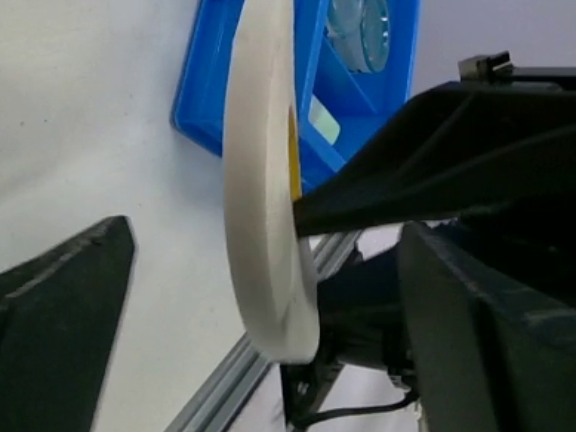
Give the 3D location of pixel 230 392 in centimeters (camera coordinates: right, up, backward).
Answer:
(-4.1, -12.4, -41.9)

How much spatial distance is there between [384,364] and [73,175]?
35.4 centimetres

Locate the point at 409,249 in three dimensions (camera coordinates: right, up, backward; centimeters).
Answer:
(2.9, -0.8, -14.2)

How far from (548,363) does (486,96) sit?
0.122 meters

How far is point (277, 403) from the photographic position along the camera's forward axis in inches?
19.12

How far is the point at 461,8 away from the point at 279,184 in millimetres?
608

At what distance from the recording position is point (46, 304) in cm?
10.2

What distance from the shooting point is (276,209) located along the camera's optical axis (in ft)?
0.455

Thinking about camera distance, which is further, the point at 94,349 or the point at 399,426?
the point at 399,426

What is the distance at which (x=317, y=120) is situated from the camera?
17.27 inches

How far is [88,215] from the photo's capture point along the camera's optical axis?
11.00 inches

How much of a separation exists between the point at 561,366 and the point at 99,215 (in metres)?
0.255

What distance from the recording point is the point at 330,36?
0.377 metres

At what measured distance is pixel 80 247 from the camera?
11.9cm

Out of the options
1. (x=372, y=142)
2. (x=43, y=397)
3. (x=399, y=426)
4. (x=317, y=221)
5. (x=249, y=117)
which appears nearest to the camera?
(x=43, y=397)

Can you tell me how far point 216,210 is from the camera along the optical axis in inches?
15.17

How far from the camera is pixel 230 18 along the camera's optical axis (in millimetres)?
333

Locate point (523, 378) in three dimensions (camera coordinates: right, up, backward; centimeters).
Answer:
(2.9, -2.0, -7.4)

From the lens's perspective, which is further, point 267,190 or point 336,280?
point 336,280

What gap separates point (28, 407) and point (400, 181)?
4.57 inches

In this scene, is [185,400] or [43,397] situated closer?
[43,397]

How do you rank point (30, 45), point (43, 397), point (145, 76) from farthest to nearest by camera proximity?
point (145, 76) → point (30, 45) → point (43, 397)

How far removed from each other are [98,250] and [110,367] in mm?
192
